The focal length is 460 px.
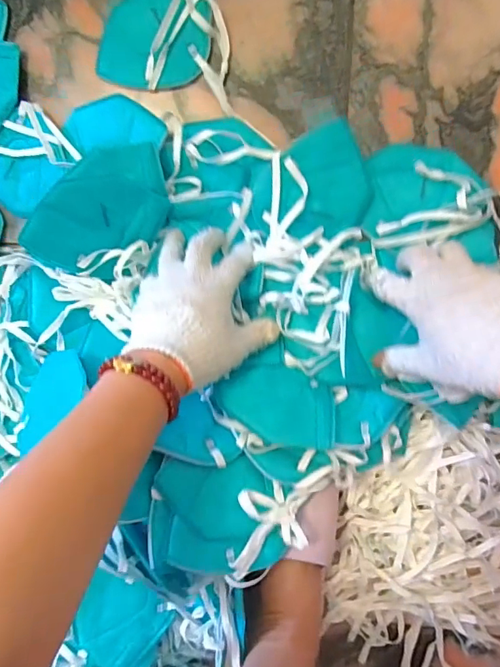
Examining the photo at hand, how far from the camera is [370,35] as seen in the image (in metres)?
0.448

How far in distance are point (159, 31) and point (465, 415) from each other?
48.4 cm

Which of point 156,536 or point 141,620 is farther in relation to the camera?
point 141,620

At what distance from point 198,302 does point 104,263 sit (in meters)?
0.138

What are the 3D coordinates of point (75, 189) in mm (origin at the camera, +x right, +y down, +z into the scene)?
(-165, -136, 428)

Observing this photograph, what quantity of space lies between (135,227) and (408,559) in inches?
17.01

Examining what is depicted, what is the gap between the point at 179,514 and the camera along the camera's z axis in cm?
39.8

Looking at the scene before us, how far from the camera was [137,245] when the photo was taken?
46.1 centimetres

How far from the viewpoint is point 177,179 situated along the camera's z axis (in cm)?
45.9

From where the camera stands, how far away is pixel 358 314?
17.39 inches

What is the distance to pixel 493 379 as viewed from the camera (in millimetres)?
339

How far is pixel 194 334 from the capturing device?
1.221 ft

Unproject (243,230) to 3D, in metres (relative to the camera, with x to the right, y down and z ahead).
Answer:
(-0.007, -0.105, 0.462)

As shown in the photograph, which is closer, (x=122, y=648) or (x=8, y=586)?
(x=8, y=586)

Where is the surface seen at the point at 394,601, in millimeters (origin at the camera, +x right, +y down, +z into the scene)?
(153, 283, 493)

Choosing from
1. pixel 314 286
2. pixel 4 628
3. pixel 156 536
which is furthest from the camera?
pixel 314 286

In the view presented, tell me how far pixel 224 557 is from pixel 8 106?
1.641 ft

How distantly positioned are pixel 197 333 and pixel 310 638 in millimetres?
298

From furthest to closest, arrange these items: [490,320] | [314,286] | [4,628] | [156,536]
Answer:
[314,286] > [156,536] > [490,320] > [4,628]

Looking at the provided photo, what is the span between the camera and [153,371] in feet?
1.100

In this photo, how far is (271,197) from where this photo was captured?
44.0cm

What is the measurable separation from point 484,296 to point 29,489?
34.2 centimetres
